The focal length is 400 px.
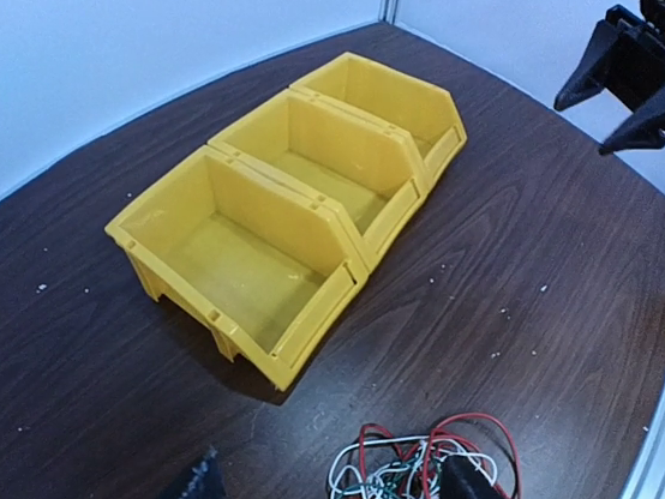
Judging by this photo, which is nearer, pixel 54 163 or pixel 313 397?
pixel 313 397

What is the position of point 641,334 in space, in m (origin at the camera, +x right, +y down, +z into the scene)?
(0.343, 0.089, 0.351)

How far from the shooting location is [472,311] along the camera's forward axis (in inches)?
13.95

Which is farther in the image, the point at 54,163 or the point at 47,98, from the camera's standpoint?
the point at 54,163

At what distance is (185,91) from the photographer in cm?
53.1

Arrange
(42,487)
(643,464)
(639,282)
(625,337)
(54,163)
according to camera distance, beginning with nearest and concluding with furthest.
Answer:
(42,487) < (643,464) < (625,337) < (639,282) < (54,163)

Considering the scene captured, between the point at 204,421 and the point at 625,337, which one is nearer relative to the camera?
the point at 204,421

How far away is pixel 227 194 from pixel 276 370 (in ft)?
0.564

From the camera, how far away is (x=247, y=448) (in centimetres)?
26.9

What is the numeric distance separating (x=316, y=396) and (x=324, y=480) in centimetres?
6.6

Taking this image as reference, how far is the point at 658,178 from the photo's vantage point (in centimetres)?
51.9

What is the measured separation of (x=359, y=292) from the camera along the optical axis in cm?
35.6

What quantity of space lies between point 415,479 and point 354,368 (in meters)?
0.101

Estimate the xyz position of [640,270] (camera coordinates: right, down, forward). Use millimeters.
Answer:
(386, 22, 406)

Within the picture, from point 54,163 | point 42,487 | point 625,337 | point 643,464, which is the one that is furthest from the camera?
point 54,163

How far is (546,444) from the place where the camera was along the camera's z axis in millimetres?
281

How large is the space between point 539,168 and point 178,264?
462 mm

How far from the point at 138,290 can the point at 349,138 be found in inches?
9.84

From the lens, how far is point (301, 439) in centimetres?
27.7

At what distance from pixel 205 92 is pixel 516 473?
1.905 feet

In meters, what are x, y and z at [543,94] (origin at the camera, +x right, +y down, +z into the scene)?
(0.387, -0.289, 0.641)

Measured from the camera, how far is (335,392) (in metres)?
0.300

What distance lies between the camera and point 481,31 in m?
0.660
